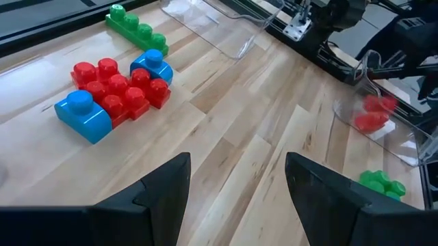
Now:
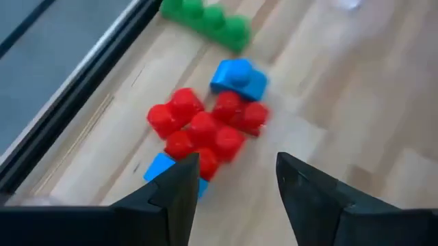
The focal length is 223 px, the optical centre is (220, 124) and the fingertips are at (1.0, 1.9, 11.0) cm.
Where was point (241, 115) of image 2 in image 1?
[150, 85]
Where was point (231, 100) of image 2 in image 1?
[145, 73]
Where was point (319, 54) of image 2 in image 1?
[210, 74]
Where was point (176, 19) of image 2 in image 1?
[116, 27]
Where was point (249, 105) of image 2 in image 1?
[157, 79]
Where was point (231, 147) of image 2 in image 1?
[137, 99]
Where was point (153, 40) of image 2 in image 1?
[93, 34]
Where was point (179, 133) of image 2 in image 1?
[97, 82]
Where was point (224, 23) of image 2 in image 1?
[150, 36]
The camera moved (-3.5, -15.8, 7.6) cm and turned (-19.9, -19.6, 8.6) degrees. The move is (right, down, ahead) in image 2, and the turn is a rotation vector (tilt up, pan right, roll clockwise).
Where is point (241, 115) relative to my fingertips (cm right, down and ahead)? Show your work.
Match in image 1: (150, 85)
Lens distortion: small
With the camera's turn undone = (150, 85) rotated by (19.9, 19.6, -8.6) degrees = (214, 7)
Disparity in y = 7 - 115 = -108 px
Pixels from centre = 7 - 124 = -117 px
Depth = (focal length * move down - pixels from centre * move ahead) / disparity = (223 * (-15.8) - (-117) * 7.6) / (-108) = (-3523.4 - (-889.2)) / (-108) = -2634.2 / (-108) = 24.4 cm
Right of the camera: about 2.4 cm
Down from the camera: about -1.1 cm
From the fingertips = (right, down, depth) - fingertips = (2.4, -1.1, 24.4) - (1.0, 1.9, 11.0) = (1.4, -3.0, 13.4) cm
Between the fingers? no
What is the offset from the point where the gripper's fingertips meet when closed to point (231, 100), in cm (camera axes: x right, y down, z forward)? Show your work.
Match in image 1: (145, 73)
Lens distortion: small
With the camera's turn undone = (145, 73) rotated by (19.9, 19.6, -8.6) degrees = (206, -6)
Disparity in y = -6 - 100 = -106 px
Pixels from centre = -6 - 124 = -130 px
Depth = (focal length * move down - pixels from centre * move ahead) / disparity = (223 * (-15.8) - (-130) * 7.6) / (-106) = (-3523.4 - (-988)) / (-106) = -2535.4 / (-106) = 23.9 cm
Right of the camera = (x - centre x) * depth / focal length = (231 - 220) * 23.9 / 223 = 1.2 cm
Down from the camera = (y - centre y) * depth / focal length = (100 - 124) * 23.9 / 223 = -2.6 cm
From the fingertips = (right, down, depth) - fingertips = (1.2, -2.6, 23.9) - (1.0, 1.9, 11.0) = (0.2, -4.5, 12.9) cm
Between the fingers? no
